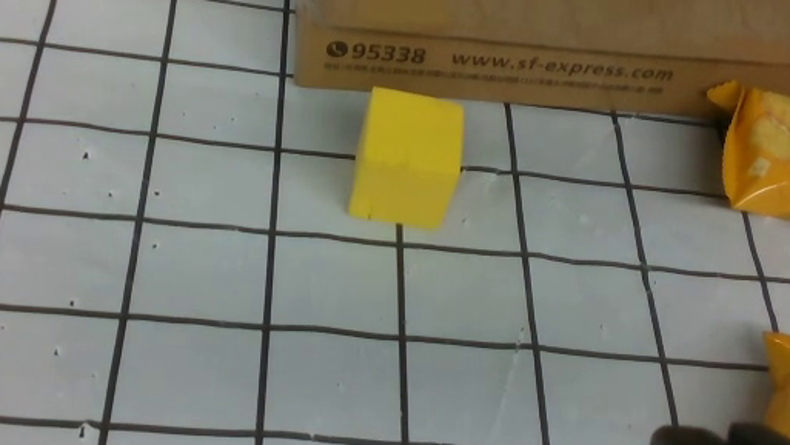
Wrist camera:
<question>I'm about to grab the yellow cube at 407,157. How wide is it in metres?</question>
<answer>About 0.038 m.</answer>
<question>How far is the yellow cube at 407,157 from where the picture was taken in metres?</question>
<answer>About 0.335 m.</answer>
